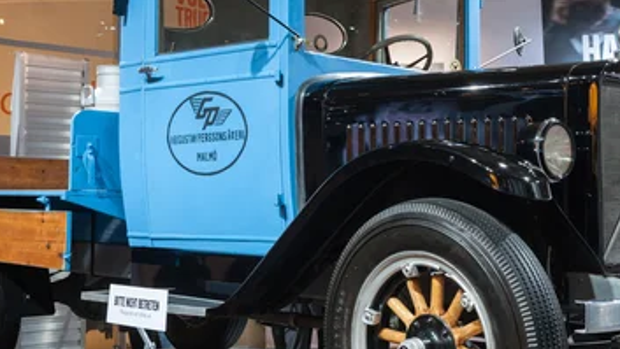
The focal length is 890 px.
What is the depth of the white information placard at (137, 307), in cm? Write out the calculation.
Opposite edges: (106, 304), (167, 311)
Real size: about 22.9 cm
Apparent size = sqrt((167 - 106)^2 + (311 - 304)^2) = 61 px
Depth = focal length * real size / apparent size = 890 * 22.9 / 61 = 334.1 cm
